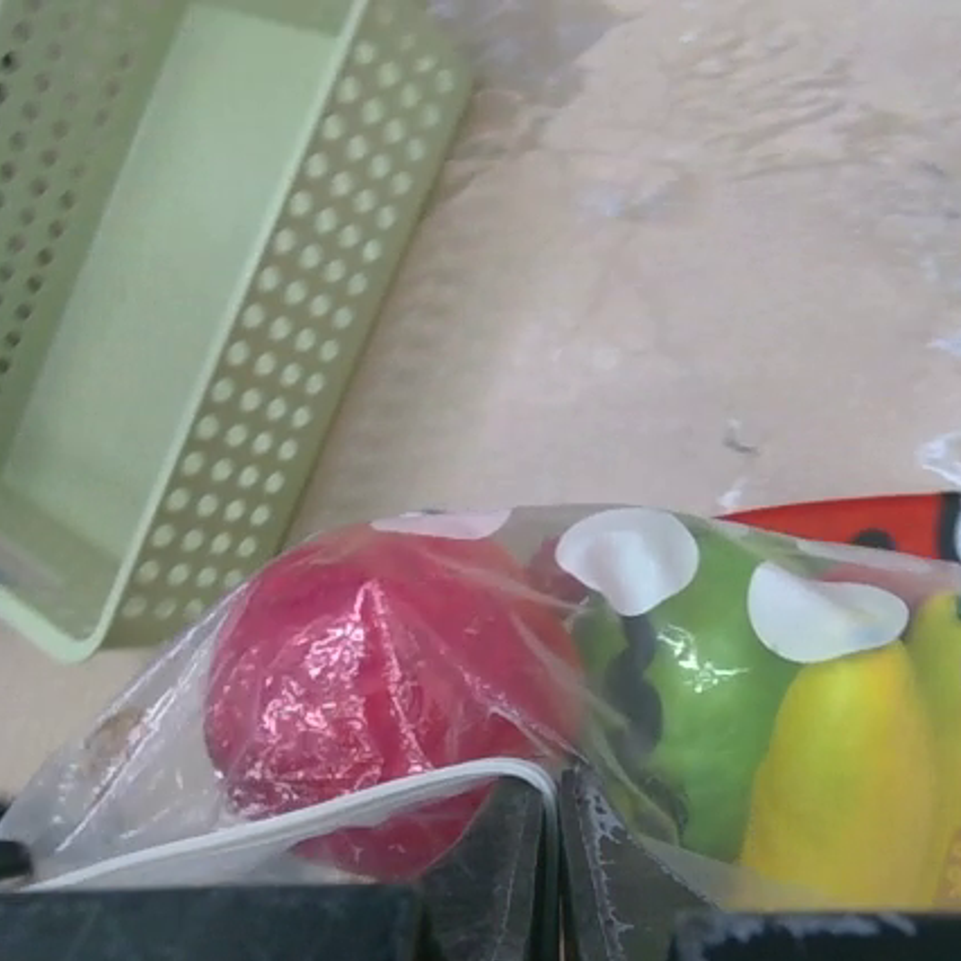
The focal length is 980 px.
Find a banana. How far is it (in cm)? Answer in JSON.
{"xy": [842, 783], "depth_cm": 16.3}
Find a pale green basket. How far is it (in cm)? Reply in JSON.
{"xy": [190, 147], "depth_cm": 48.1}
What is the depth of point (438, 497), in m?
0.40
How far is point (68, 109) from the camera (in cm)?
46.5
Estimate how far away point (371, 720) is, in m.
0.16
